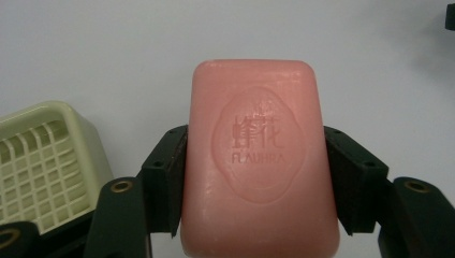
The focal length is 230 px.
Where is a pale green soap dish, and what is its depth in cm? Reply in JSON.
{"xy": [56, 173], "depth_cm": 15.9}
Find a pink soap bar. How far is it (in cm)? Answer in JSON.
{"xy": [260, 212], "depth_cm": 7.2}
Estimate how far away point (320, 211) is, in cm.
7.4
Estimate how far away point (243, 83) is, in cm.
8.7
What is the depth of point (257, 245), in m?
0.07
